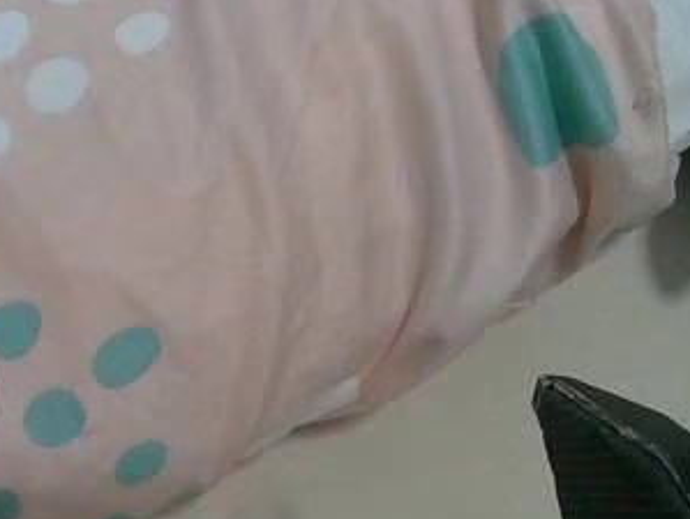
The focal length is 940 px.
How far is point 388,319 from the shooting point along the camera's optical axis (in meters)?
0.244

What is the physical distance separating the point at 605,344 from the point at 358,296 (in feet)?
0.473

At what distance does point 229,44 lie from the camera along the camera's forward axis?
22.5 centimetres

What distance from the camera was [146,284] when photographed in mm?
215

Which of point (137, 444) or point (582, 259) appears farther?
point (582, 259)

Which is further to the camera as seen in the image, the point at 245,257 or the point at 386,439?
the point at 386,439

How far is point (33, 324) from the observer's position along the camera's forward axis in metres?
0.206

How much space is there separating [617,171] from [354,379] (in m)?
0.084

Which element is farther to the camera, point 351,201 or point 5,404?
point 351,201

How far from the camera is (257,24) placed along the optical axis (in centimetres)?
22.8

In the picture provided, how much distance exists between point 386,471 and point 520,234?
10.1 cm

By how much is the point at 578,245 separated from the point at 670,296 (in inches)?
4.89

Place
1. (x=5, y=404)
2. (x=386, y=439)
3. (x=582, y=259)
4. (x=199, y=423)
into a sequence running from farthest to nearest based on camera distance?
(x=386, y=439), (x=582, y=259), (x=199, y=423), (x=5, y=404)

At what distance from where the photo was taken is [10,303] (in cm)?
20.4

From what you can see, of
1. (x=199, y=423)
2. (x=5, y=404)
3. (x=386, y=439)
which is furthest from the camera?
(x=386, y=439)

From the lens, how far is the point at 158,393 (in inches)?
8.67

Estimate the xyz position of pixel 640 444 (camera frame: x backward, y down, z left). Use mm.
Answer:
(-96, 18, -28)

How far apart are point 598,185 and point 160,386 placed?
0.389 ft

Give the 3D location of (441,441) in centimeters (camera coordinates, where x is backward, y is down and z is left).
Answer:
(-31.6, 6.0, -3.1)

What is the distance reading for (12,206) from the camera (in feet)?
0.674

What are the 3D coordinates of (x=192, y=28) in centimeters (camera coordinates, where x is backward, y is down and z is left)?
(-22.4, -5.6, 3.7)

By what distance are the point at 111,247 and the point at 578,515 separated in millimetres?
133

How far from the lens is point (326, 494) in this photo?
298 millimetres
